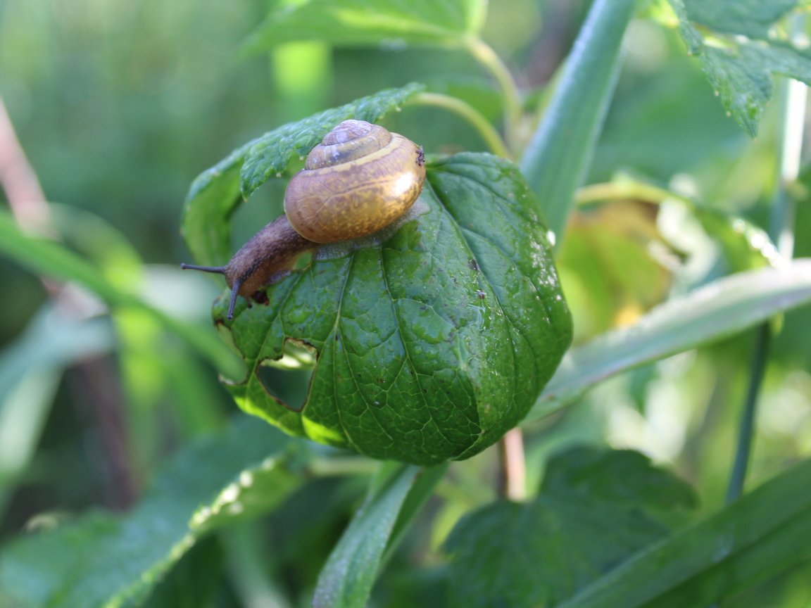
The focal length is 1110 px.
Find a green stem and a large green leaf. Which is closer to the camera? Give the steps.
Green stem: at (503, 85), depth ≈ 17.2 cm
Large green leaf: at (419, 324), depth ≈ 11.8 cm
Compare the depths: 11.8 < 17.2
Closer: large green leaf
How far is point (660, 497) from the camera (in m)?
0.151
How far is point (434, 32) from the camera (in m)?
0.165
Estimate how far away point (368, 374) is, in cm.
12.1
